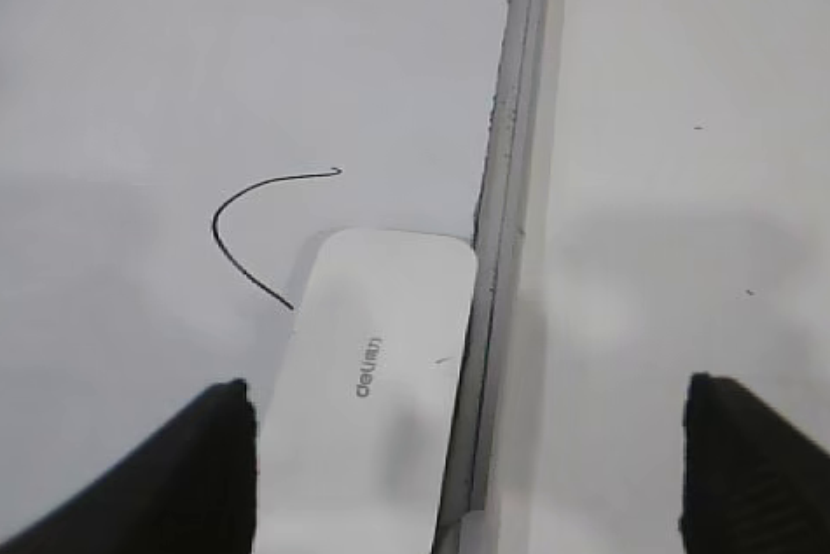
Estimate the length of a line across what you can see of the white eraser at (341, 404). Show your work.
Physical size ~ 6.2 cm
Edges: (274, 393), (451, 422)
Apparent size = sqrt((451 - 274)**2 + (422 - 393)**2) = 179 px
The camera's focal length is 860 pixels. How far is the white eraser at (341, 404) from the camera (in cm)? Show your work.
Depth = focal length * physical size / apparent size = 860 * 6.2 / 179 = 29.8 cm
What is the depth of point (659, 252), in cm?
36.8
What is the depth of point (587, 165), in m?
0.394
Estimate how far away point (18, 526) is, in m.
0.302
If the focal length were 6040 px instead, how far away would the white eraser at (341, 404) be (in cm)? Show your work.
Depth = focal length * physical size / apparent size = 6040 * 6.2 / 179 = 209.2 cm
